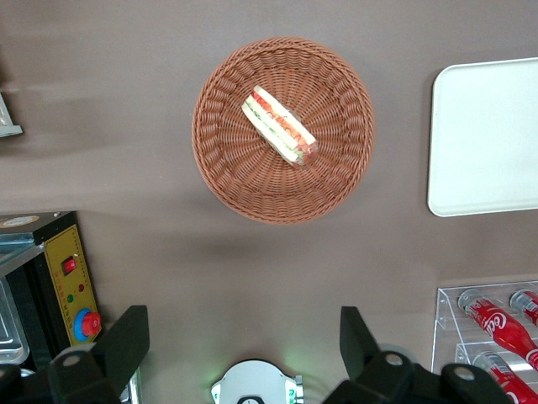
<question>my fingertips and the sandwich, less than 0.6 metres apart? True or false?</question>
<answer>True</answer>
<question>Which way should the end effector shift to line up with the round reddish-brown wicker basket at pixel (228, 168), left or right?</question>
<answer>My answer: left.</answer>
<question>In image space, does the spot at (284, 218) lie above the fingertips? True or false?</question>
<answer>True.</answer>
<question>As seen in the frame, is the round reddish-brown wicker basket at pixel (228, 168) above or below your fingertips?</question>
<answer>The round reddish-brown wicker basket at pixel (228, 168) appears above the fingertips in the frame.</answer>
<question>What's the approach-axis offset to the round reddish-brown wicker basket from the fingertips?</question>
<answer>0.425 metres.</answer>
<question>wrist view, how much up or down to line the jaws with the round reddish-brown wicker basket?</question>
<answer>0.049 metres up in the tool frame.</answer>
